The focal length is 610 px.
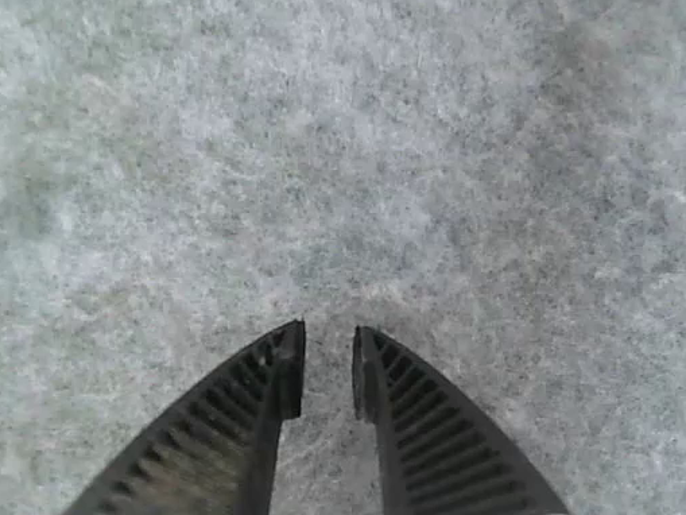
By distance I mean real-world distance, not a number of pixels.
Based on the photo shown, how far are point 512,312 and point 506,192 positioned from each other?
1.10 inches

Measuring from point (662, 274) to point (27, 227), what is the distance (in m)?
0.143

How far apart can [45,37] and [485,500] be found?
0.126 meters

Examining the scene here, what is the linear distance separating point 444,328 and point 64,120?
0.094 m

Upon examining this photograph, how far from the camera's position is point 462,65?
141mm

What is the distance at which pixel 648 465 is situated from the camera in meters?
0.141

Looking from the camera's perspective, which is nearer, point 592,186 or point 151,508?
point 151,508

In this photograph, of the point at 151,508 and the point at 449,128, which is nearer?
the point at 151,508

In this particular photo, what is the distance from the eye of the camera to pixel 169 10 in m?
0.136

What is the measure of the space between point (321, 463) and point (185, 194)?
0.214ft

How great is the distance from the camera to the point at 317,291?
0.444ft

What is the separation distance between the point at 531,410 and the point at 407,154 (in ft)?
0.215

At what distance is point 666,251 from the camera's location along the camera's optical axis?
144mm

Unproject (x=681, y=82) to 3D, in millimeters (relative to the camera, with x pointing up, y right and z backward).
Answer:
(43, 83, -146)

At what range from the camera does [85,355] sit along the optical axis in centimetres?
13.1

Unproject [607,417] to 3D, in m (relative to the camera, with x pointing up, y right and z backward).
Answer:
(-0.037, 0.062, -0.140)

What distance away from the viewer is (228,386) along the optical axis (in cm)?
10.7

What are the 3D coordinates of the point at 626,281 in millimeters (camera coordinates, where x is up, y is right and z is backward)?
(-6, 67, -142)

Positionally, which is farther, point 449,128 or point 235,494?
point 449,128

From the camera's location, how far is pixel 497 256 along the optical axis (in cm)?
13.9

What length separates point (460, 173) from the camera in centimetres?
14.0
